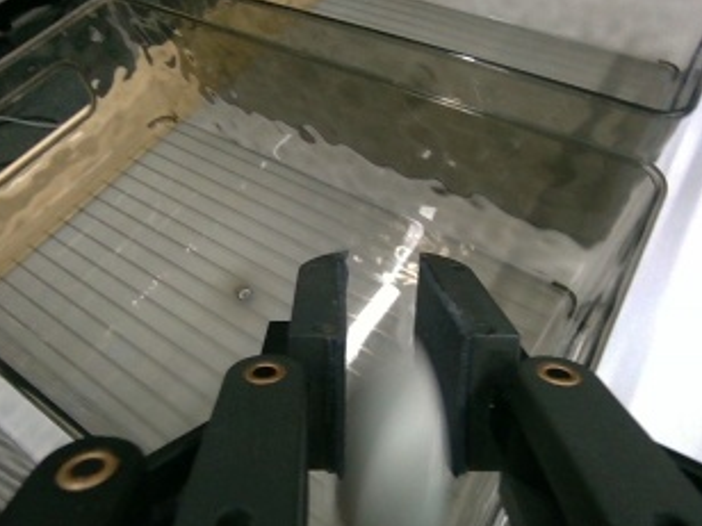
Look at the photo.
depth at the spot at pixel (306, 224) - 244 mm
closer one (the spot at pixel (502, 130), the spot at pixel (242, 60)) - the spot at pixel (502, 130)
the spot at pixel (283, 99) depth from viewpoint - 226 mm
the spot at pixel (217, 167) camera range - 270 mm
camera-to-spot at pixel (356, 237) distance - 237 mm
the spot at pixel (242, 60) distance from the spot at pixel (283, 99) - 25 mm
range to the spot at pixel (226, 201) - 255 mm
